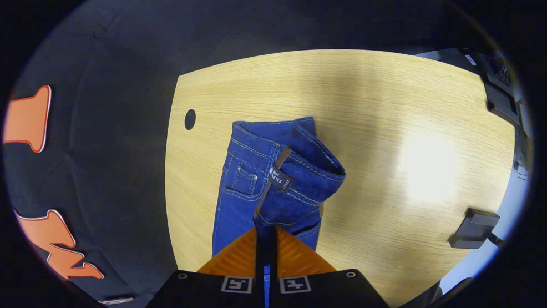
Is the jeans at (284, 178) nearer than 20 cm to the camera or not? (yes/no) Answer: yes
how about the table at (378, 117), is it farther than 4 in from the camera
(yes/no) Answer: yes
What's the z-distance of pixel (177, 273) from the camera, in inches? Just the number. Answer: 2.3
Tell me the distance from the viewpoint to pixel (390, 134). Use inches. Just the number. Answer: 6.9
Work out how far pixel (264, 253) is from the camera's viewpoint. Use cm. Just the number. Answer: 10.1
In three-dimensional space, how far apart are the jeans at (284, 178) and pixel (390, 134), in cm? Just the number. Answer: 14.5
